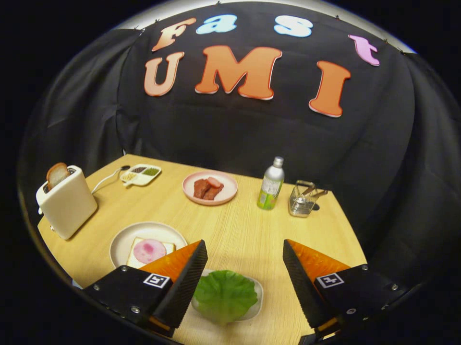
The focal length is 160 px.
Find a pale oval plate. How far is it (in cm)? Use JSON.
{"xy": [226, 193], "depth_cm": 55.6}
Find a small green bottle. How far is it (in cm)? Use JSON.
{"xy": [273, 174], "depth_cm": 44.3}
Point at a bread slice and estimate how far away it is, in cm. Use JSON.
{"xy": [133, 262], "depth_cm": 22.0}
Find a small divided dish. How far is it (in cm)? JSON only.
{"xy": [141, 174], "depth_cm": 55.7}
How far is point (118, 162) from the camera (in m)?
0.65
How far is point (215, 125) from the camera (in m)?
0.70
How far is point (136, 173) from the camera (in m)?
0.56
